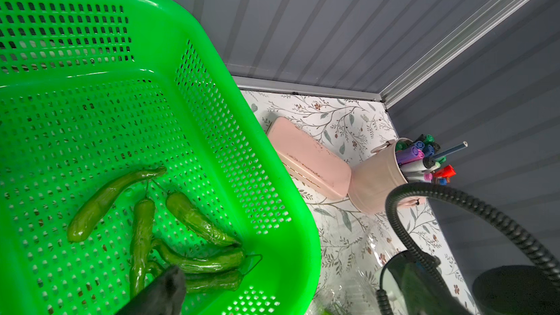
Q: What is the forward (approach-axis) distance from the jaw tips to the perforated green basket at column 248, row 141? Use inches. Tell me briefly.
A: Still 6.8 inches.
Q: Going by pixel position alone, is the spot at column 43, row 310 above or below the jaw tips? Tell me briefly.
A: The spot at column 43, row 310 appears below the jaw tips in the image.
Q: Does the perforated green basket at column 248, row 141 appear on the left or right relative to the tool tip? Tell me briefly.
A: My answer: left.
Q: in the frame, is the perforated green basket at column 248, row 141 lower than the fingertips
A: No.
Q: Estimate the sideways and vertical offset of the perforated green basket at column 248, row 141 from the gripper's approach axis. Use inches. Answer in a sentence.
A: The gripper should go 1.9 inches to the left and 1.0 inches down.
